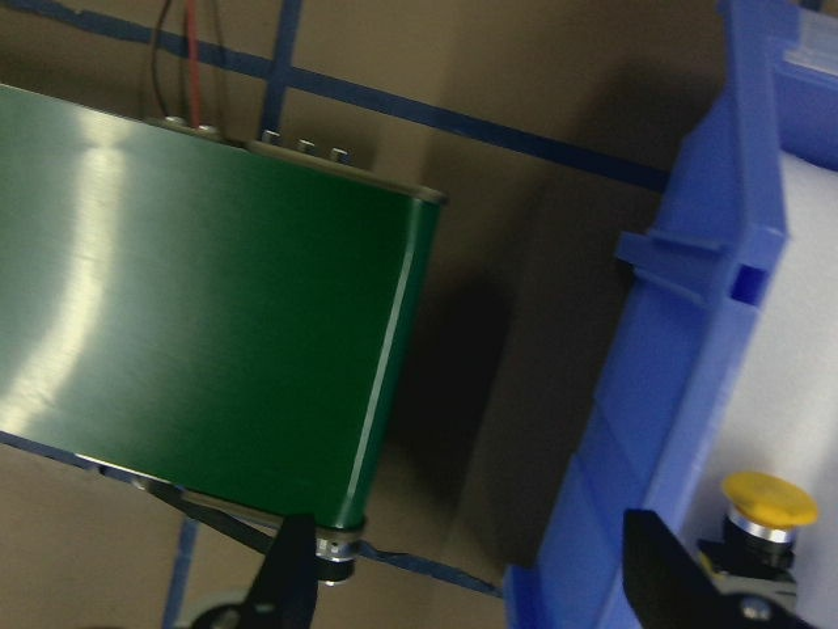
Can you tell how far the yellow-capped button at (x=769, y=501) is from the camera?
(1) 12.5cm
(2) 26.9cm
(3) 124.2cm
(4) 57.8cm
=> (2) 26.9cm
Can you see if the yellow-capped button at (x=769, y=501) is left of the fingertips?
(1) Yes
(2) No
=> (2) No
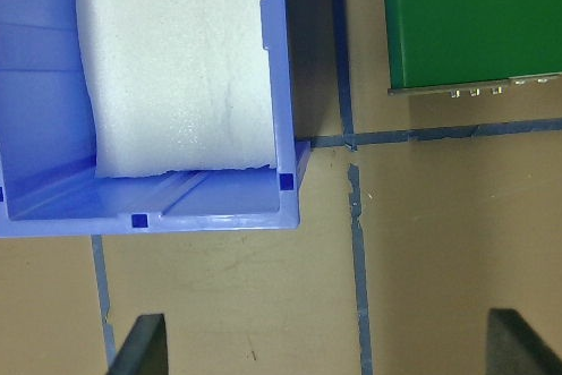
Can you tell how far the bin at (x=37, y=127) is from the camera?
(1) 59.7cm
(2) 23.9cm
(3) 37.7cm
=> (3) 37.7cm
Can you see if the bin at (x=37, y=127) is left of the fingertips?
(1) Yes
(2) No
=> (1) Yes
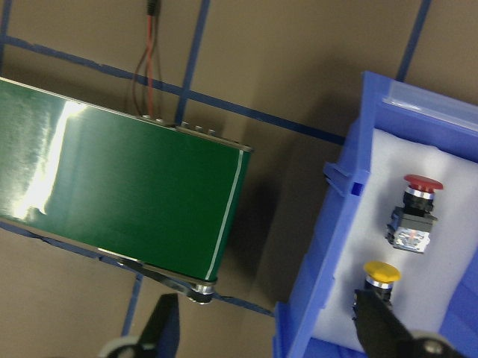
Can you tell how far the red-capped button at (x=420, y=183) is from the camera?
(1) 304.7cm
(2) 149.2cm
(3) 35.8cm
(4) 73.1cm
=> (3) 35.8cm
Can you see if the red-capped button at (x=420, y=183) is left of the fingertips?
(1) No
(2) Yes
=> (1) No
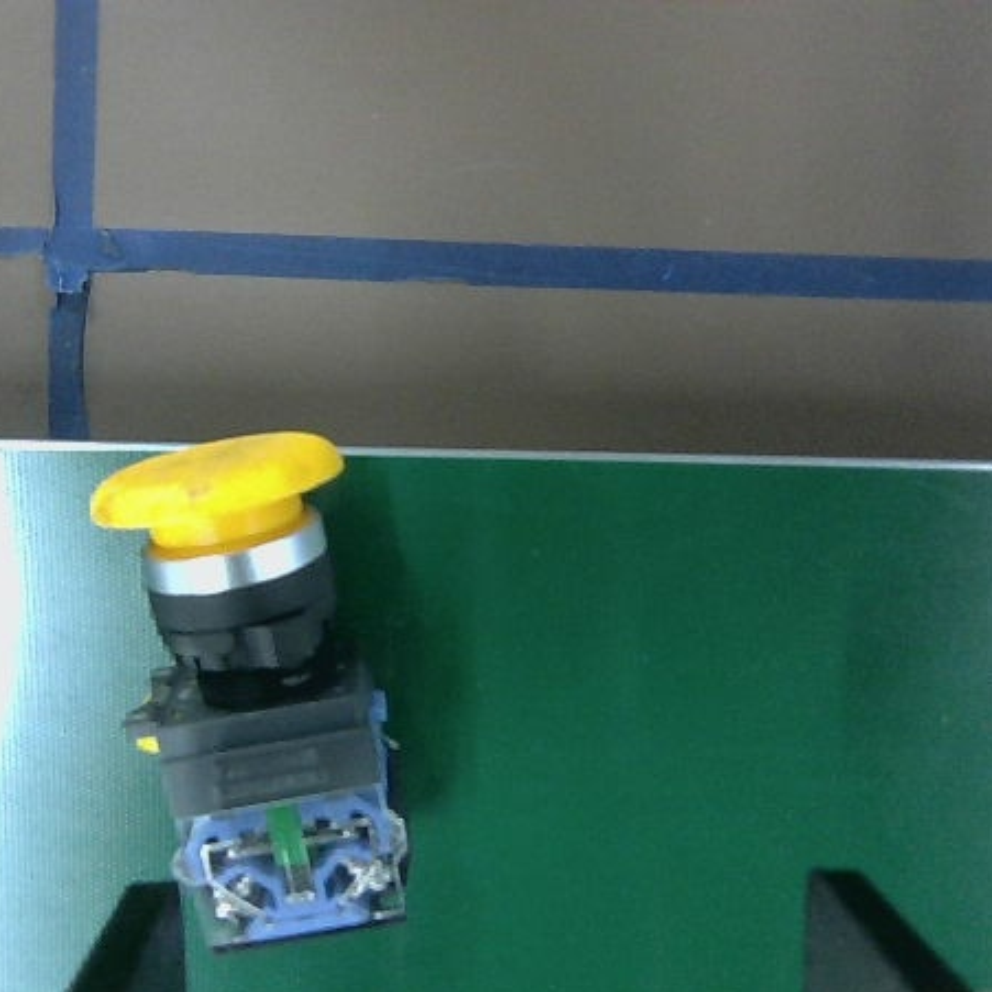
Can you tell how far the yellow-capped button at (x=223, y=496) is from the camera?
(1) 7.1cm
(2) 33.4cm
(3) 15.4cm
=> (3) 15.4cm
Can you see if the yellow-capped button at (x=223, y=496) is left of the fingertips?
(1) No
(2) Yes
=> (2) Yes
